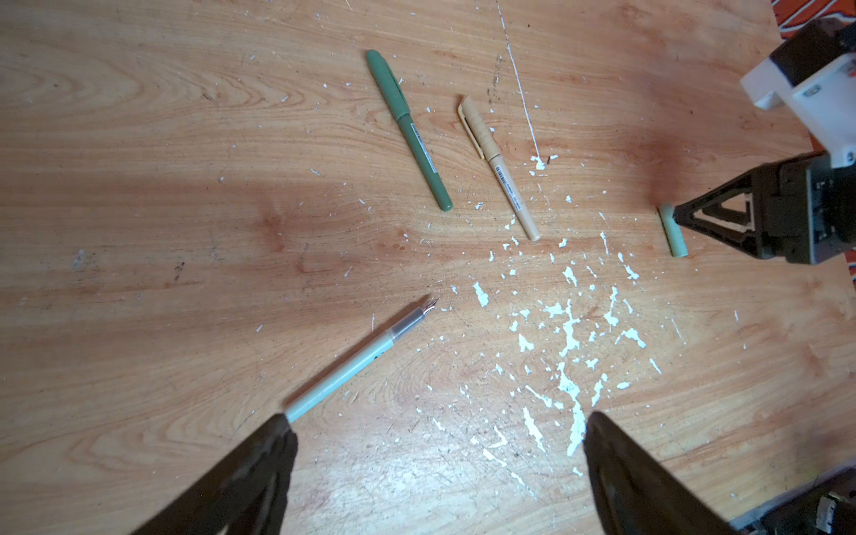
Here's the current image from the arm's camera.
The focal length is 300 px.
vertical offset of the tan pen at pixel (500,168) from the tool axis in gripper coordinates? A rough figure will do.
up: 3 cm
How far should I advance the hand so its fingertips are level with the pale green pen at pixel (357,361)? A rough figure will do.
~9 cm
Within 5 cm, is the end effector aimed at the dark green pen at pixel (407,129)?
no
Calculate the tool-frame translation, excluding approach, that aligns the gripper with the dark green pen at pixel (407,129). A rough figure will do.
left: 2 cm, then up: 6 cm
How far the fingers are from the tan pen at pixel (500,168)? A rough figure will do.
~23 cm
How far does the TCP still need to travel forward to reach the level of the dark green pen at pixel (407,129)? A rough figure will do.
~21 cm
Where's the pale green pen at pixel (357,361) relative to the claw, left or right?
left
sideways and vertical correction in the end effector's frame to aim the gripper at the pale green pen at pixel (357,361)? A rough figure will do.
left: 5 cm, then down: 7 cm
